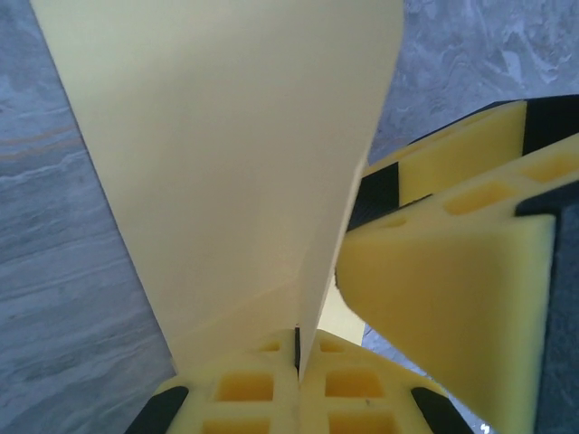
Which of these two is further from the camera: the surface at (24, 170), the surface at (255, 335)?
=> surface at (255, 335)
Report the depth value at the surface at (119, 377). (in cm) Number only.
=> 8.5
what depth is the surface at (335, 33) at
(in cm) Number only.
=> 14.0
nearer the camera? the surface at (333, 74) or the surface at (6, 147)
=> surface at (6, 147)
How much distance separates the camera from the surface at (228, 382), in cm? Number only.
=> 7.0
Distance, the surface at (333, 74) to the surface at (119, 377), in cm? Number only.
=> 12.3
